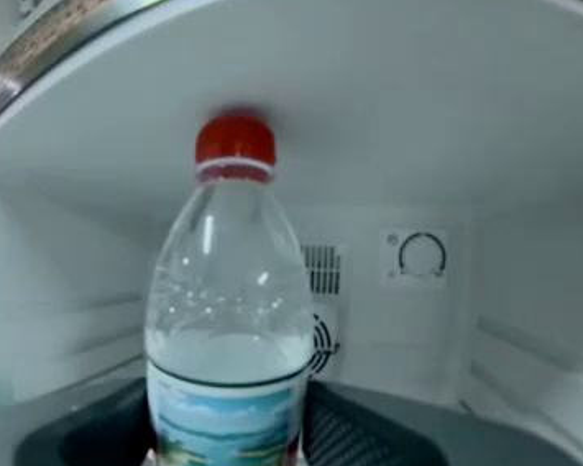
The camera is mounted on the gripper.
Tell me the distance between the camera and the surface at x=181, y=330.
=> 5.9 cm
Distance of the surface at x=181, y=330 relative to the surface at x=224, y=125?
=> 7.1 cm
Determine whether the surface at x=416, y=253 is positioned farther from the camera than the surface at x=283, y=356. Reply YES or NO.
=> YES
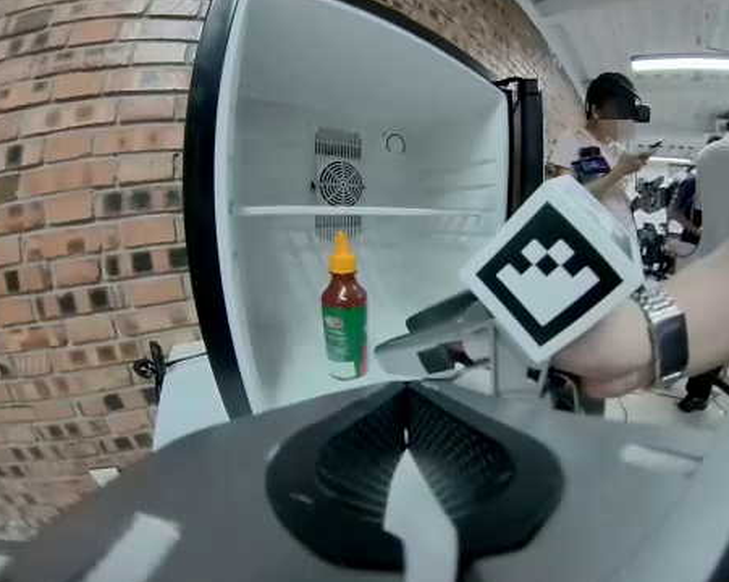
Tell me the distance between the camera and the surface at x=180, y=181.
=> 40.7 cm
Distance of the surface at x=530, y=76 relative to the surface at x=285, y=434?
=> 188.4 cm
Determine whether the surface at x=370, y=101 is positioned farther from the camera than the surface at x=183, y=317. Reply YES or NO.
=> NO
